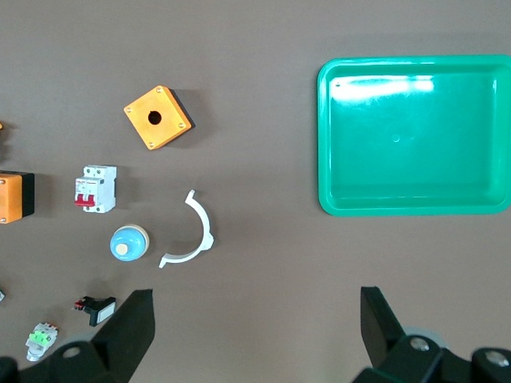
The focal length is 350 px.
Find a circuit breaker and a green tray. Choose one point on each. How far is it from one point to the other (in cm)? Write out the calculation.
Circuit breaker: pixel (95, 188), depth ≈ 56.8 cm
Green tray: pixel (325, 137), depth ≈ 58.7 cm
Difference in the image plane ≈ 38.6 cm
Depth difference = 58.7 - 56.8 = 1.9 cm
Total distance = √(difference in the image plane² + depth difference²) = √(38.6² + 1.9²) = 38.6 cm
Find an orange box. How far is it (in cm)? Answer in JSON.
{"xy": [157, 115], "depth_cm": 56.1}
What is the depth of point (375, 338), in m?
0.126
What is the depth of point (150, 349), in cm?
67.1
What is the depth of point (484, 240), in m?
0.631
